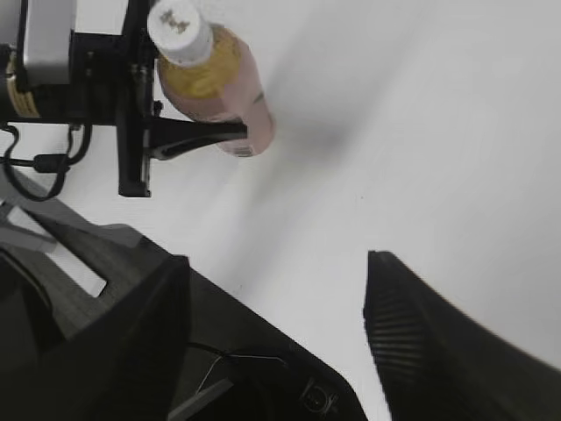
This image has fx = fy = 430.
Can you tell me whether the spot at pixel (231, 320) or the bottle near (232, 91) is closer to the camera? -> bottle near (232, 91)
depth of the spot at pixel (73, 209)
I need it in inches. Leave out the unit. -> 22.7
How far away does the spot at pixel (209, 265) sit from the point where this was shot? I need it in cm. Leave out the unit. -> 46.5
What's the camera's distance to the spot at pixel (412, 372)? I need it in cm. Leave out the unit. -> 8.5
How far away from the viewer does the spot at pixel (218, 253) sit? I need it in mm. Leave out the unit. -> 465
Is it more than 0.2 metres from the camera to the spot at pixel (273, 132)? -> Yes.
